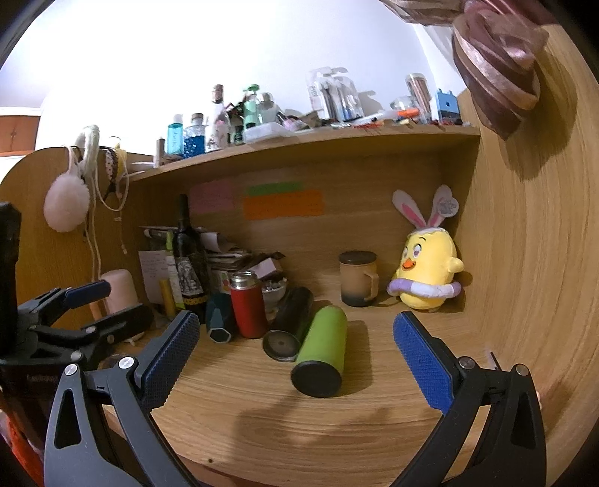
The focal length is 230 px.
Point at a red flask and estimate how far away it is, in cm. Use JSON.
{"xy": [246, 286], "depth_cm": 40.2}
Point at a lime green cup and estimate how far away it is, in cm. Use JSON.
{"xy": [317, 374], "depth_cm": 25.0}
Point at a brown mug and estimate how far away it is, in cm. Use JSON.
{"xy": [358, 264], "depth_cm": 48.5}
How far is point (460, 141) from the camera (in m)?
0.314
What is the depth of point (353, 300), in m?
0.508
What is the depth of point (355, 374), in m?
0.295
